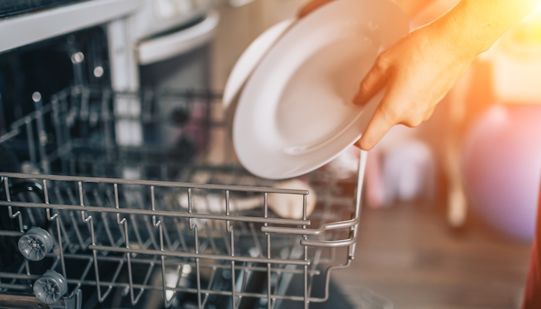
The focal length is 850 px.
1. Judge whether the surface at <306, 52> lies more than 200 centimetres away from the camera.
No.
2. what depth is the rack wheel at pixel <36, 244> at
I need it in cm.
93.3 centimetres.
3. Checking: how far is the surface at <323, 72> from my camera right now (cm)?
123.3 centimetres.
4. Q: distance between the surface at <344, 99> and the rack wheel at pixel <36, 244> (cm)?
46.8 centimetres.
